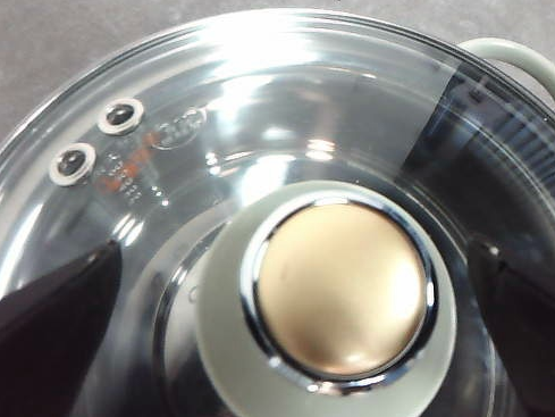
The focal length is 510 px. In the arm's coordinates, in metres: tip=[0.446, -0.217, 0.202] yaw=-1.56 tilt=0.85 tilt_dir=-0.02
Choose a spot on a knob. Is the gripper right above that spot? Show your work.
Knob: at (341, 289)
Where the gripper would land: (295, 254)
Gap right in the picture ~ 0.011 m
Gap up in the picture ~ -0.011 m
Picture right, in the arm's axes = (cos(yaw), sin(yaw)) = (cos(-1.56), sin(-1.56)) = (0.011, -1.000)
Picture up, in the arm's axes = (-sin(yaw), cos(yaw)) = (1.000, 0.011)
Move = gap right * picture right + gap up * picture up = 0.011 * (0.011, -1.000) + (-0.011) * (1.000, 0.011) = (-0.011, -0.011) m
New position = tip + move = (0.446, -0.217) + (-0.011, -0.011) = (0.435, -0.228) m
Length of the move = sqrt((-0.011)**2 + (-0.011)**2) = 0.016 m
Lined up (within 0.02 m)? 0.016 < 0.02, so yes
